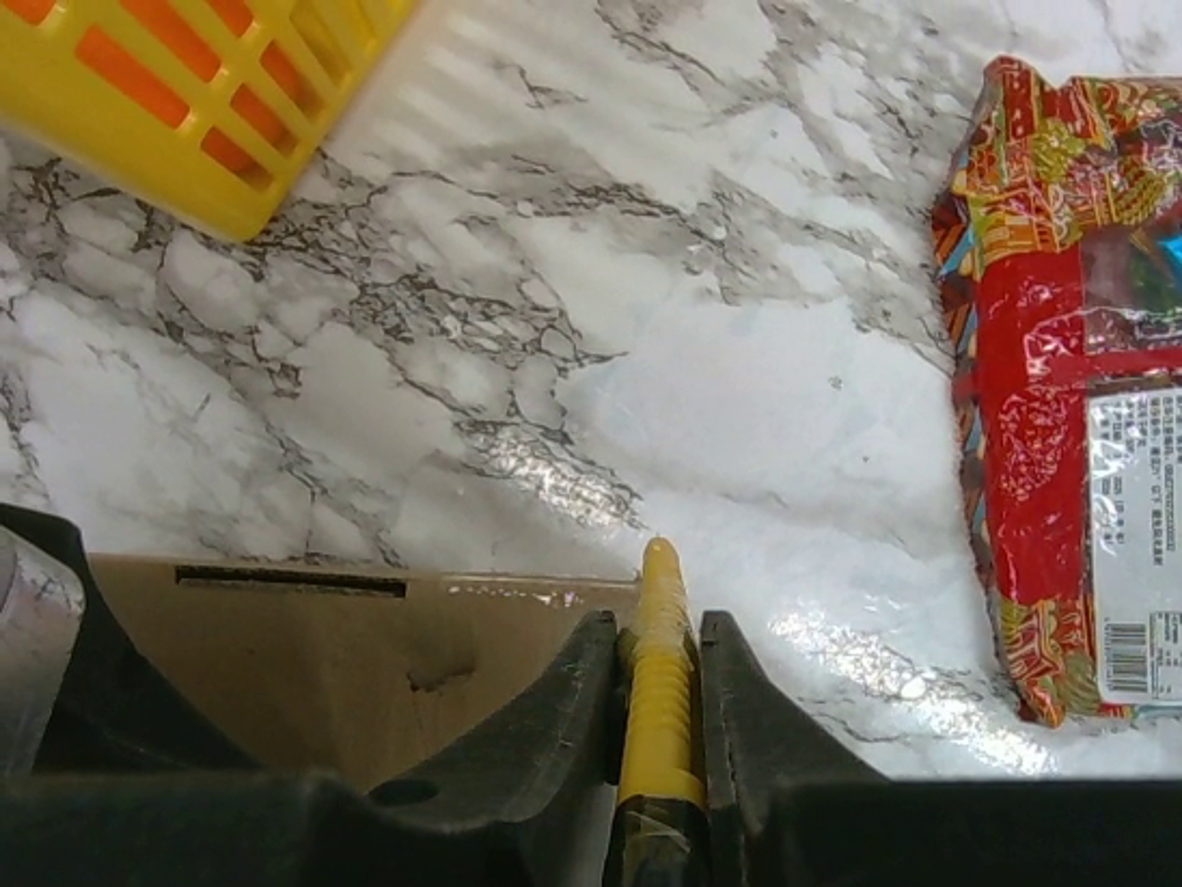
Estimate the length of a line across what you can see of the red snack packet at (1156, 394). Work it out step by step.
Physical size ≈ 19.6 cm
Edges: (1156, 80), (1156, 706)
Apparent size = 706 − 80 = 626 px
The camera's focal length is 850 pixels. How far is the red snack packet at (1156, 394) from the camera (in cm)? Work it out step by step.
Distance = focal length × physical size / apparent size = 850 × 19.6 / 626 = 26.6 cm
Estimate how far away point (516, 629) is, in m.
0.217
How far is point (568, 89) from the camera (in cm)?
29.2
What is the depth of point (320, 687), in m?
0.217
